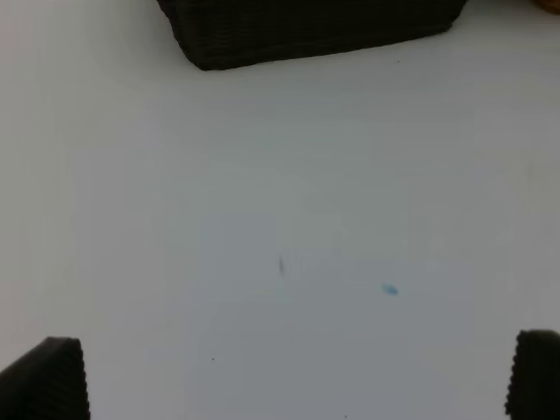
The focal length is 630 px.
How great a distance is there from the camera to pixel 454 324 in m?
0.35

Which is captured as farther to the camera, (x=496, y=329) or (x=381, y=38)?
(x=381, y=38)

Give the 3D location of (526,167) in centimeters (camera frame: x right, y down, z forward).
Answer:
(16.5, -2.9, 42.5)

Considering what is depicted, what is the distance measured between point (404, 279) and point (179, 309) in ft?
0.43

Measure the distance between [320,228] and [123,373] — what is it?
14.4 centimetres

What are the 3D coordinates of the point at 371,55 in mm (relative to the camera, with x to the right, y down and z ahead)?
(72, -123, 498)

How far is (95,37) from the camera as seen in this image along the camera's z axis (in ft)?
1.67

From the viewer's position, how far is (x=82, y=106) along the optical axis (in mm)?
459

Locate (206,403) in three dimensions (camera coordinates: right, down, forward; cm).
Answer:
(-3.7, 9.8, 32.2)

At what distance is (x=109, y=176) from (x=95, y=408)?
15.8 cm

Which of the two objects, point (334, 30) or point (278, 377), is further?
point (334, 30)

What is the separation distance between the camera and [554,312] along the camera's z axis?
0.36 m

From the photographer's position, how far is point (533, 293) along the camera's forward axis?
0.36m

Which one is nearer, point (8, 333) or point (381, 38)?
point (8, 333)

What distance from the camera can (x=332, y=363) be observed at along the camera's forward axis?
0.34 metres

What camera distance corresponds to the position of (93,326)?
349mm

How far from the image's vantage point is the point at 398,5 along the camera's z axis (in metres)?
0.46

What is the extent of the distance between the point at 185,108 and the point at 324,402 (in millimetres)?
239

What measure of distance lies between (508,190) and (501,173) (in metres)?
0.01

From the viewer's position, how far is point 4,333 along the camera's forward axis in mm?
346

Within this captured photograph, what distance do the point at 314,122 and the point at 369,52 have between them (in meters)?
0.09
